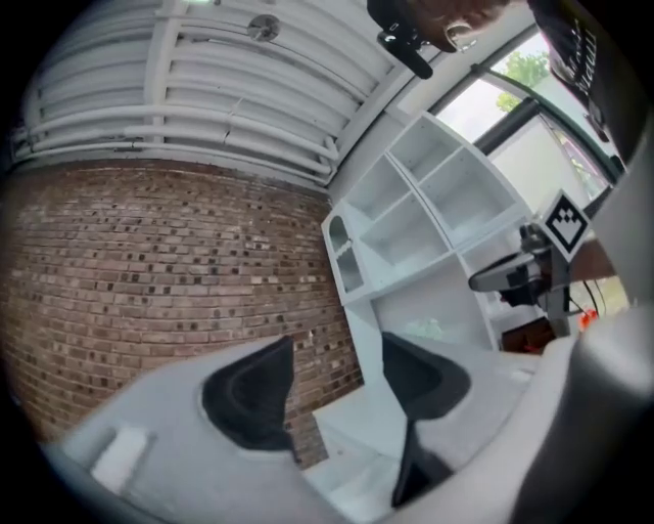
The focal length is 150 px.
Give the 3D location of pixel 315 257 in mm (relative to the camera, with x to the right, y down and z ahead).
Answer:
(-121, -10, 1158)

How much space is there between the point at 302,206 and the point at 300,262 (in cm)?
58.9

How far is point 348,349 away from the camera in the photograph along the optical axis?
36.86 inches

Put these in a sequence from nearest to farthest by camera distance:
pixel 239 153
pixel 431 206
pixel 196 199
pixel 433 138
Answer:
1. pixel 431 206
2. pixel 433 138
3. pixel 196 199
4. pixel 239 153

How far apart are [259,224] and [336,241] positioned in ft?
1.830

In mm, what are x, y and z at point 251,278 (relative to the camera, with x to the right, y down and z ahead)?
(-455, 116, 821)

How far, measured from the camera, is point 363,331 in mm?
901

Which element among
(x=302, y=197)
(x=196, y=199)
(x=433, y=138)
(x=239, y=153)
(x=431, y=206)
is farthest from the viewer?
(x=302, y=197)

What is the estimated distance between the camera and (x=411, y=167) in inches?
31.09

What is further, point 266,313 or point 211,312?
point 266,313

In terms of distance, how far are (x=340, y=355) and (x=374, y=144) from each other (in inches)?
67.93

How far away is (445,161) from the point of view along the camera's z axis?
0.467 metres

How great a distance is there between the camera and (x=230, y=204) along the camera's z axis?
3.107 ft

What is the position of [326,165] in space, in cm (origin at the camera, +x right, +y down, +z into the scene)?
(-4.7, -91.5, 136.8)

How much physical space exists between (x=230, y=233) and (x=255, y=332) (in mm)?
610

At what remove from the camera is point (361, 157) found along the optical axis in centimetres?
132.6

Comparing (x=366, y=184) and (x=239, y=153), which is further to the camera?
(x=239, y=153)

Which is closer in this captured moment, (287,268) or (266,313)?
(266,313)

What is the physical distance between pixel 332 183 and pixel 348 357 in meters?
1.697

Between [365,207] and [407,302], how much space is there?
707 mm

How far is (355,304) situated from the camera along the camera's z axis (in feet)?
3.177

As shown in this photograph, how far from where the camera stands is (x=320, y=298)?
3.334ft

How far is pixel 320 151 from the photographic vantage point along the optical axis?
1153mm
